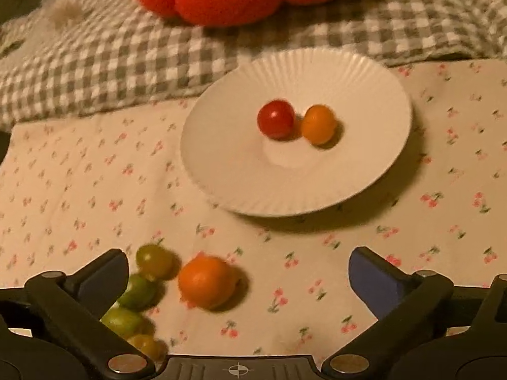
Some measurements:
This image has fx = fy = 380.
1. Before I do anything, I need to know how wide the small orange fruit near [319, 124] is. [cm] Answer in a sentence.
A grasp on the small orange fruit near [319, 124] requires a jaw opening of about 3.2 cm.
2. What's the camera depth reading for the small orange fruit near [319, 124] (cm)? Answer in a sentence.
The distance from the camera to the small orange fruit near [319, 124] is 32.8 cm.
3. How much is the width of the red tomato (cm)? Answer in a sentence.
From the image, the width of the red tomato is estimated at 3.6 cm.
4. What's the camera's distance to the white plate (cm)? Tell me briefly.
The scene depth at the white plate is 33.9 cm.
